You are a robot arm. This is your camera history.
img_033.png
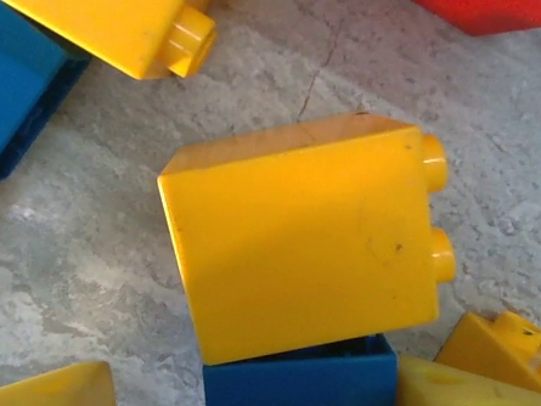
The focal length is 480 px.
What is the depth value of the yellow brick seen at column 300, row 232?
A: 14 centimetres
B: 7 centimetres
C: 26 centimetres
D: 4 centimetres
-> B
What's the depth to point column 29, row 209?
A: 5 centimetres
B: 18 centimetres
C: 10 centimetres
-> C
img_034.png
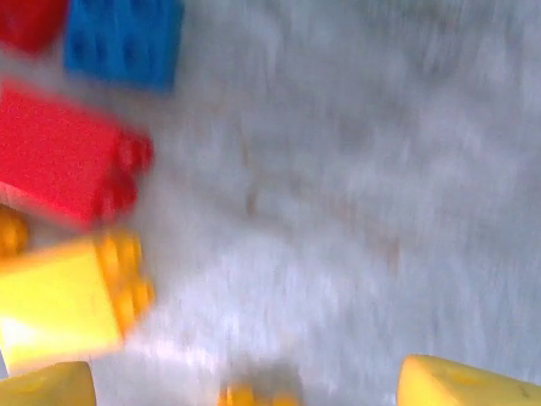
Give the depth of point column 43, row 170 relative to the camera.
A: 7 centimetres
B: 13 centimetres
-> B
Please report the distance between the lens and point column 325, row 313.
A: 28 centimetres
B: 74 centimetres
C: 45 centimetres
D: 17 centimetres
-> D
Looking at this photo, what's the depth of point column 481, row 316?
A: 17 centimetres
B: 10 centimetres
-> A
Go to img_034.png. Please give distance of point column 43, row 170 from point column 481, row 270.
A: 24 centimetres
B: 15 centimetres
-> B
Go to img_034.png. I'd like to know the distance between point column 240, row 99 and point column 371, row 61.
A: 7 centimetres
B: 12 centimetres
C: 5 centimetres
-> C
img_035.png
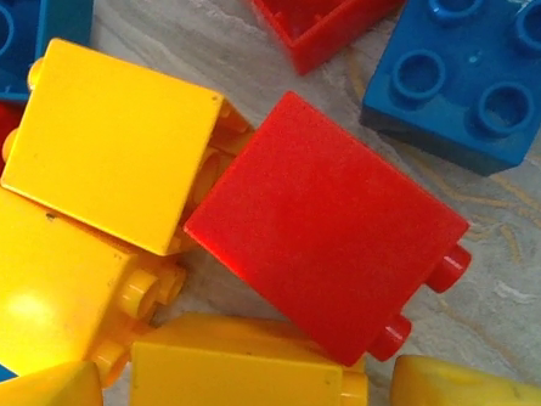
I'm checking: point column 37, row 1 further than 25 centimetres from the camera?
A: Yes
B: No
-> B
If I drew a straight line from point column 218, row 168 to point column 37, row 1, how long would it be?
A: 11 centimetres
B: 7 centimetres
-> B
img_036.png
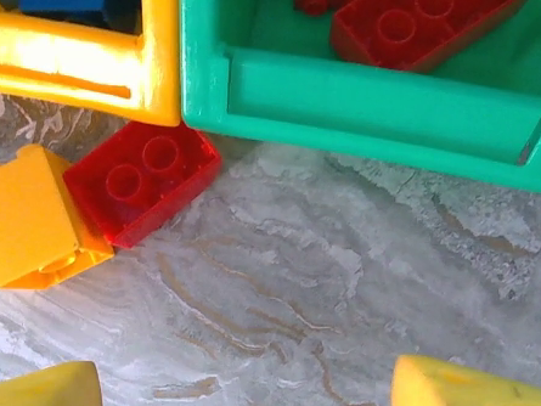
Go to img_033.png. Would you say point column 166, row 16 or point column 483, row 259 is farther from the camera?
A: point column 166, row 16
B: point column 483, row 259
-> B
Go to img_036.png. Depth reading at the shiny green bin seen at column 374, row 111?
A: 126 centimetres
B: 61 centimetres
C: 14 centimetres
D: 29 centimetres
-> C
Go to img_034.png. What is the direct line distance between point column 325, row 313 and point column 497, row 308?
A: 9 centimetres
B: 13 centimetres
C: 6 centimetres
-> C
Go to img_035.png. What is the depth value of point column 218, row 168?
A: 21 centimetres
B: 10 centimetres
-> B
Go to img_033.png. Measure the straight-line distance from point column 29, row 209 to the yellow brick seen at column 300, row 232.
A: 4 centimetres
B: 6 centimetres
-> B
